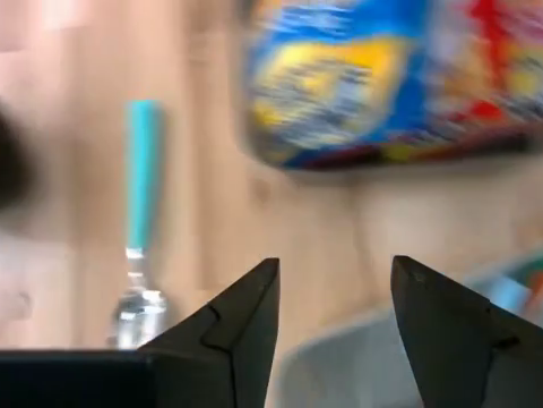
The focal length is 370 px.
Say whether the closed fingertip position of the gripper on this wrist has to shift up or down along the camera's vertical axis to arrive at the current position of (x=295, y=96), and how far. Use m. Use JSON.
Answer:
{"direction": "up", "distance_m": 0.070}

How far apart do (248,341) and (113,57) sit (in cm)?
30.2

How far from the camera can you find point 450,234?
24.0 cm

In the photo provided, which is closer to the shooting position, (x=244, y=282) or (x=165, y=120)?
(x=244, y=282)

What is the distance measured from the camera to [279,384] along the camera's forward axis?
0.807 feet

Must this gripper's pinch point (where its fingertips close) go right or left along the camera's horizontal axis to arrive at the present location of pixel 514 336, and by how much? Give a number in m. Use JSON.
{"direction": "right", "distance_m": 0.021}

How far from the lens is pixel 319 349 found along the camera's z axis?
0.799 ft

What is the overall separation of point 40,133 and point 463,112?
1.012ft

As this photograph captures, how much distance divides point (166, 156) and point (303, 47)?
0.517 feet

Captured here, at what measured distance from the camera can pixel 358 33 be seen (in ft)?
0.490

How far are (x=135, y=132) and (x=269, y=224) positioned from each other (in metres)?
0.128

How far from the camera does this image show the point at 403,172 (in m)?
0.252

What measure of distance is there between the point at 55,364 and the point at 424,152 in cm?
19.9

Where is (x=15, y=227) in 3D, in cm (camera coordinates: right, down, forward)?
(-19.6, 1.8, 29.8)

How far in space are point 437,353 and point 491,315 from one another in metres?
0.015

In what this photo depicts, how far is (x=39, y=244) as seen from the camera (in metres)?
0.292

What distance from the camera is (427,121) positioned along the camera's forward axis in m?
0.178

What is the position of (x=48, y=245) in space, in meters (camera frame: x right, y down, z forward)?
(-0.168, 0.031, 0.291)

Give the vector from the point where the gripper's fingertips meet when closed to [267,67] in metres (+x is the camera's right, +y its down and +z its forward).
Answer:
(-0.021, -0.088, 0.075)

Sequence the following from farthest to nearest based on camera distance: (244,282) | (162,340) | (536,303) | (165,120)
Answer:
1. (165,120)
2. (536,303)
3. (244,282)
4. (162,340)

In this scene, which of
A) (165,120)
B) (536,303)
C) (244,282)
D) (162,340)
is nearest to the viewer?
(162,340)

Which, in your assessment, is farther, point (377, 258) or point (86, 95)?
point (86, 95)

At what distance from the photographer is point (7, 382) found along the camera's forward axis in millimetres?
38

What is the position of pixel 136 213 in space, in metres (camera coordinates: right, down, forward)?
(-0.099, 0.007, 0.279)

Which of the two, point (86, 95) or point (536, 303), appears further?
point (86, 95)

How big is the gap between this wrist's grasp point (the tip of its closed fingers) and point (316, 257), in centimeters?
14.8

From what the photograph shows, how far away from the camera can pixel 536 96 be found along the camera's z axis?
0.177 m
